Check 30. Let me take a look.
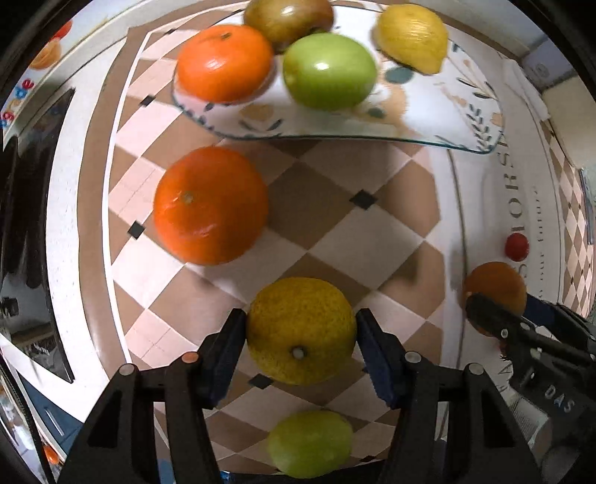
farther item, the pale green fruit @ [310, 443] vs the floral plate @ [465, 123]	the floral plate
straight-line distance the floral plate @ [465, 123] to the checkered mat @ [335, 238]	6.3 inches
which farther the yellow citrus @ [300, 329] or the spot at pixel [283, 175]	the spot at pixel [283, 175]
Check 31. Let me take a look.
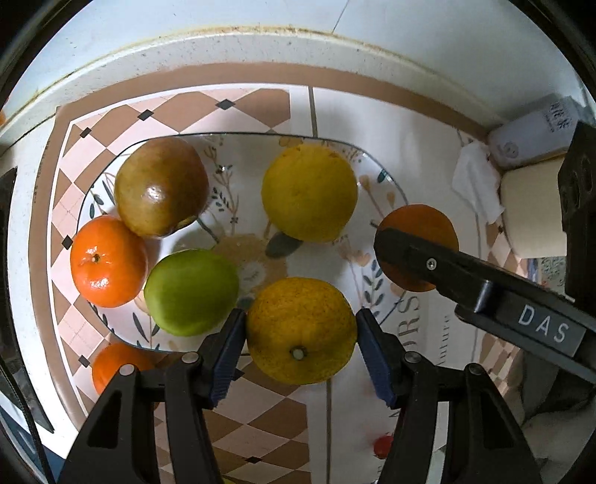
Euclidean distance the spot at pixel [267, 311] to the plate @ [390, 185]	5.7 inches
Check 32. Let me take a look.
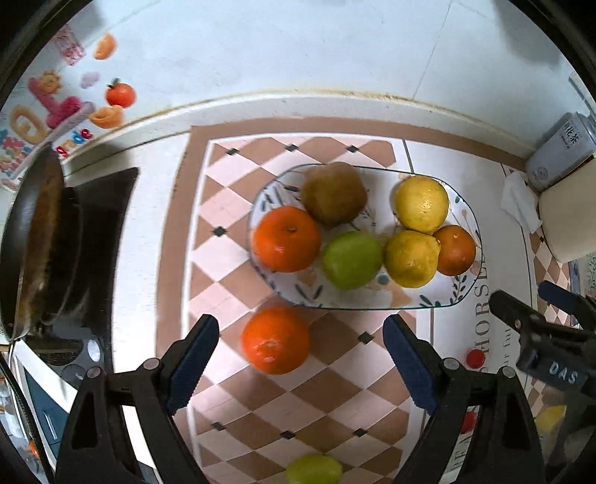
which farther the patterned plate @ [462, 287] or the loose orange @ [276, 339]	the patterned plate
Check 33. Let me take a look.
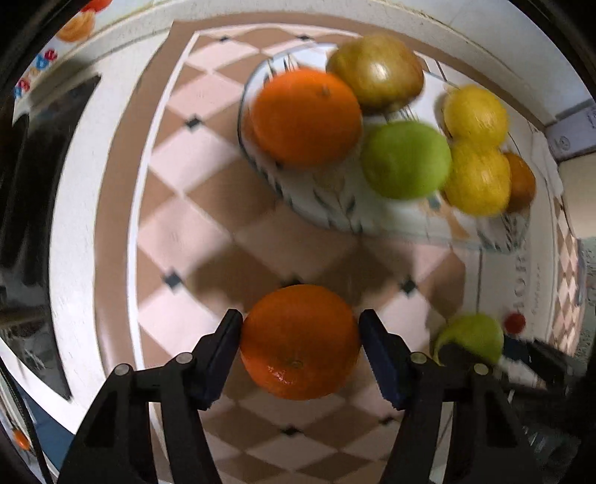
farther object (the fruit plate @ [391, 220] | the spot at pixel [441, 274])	the spot at pixel [441, 274]
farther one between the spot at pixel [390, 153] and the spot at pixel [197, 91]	the spot at pixel [197, 91]
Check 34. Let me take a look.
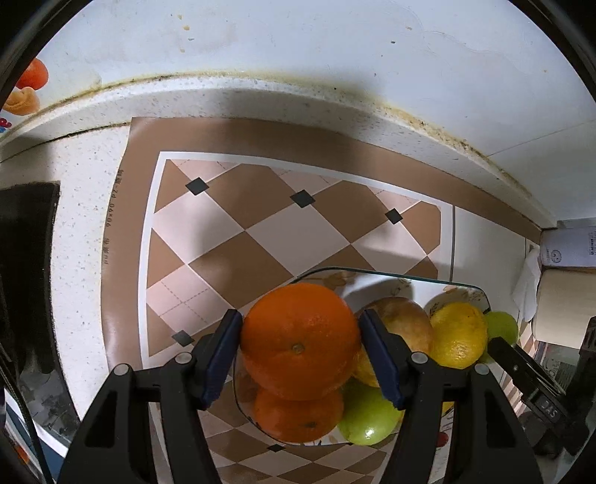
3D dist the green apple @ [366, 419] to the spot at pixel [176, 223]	8.0 inches
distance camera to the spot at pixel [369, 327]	3.6 inches
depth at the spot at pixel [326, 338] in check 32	9.1 inches
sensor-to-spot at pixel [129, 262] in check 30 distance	5.6 inches
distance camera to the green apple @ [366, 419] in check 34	4.9 inches
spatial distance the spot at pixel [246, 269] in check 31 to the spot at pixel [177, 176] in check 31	3.4 inches
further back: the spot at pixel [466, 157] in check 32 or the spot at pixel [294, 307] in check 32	the spot at pixel [466, 157] in check 32
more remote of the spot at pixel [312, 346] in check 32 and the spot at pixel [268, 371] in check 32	the spot at pixel [312, 346] in check 32
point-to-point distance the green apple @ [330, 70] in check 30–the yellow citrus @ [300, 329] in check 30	4.9 inches
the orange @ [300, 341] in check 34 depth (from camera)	3.5 inches
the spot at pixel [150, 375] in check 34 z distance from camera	2.4 inches
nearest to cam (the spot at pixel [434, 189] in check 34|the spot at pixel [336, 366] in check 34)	the spot at pixel [336, 366] in check 34
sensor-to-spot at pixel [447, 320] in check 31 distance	8.8 inches
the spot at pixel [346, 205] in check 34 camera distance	7.2 inches
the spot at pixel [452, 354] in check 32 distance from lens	8.6 inches
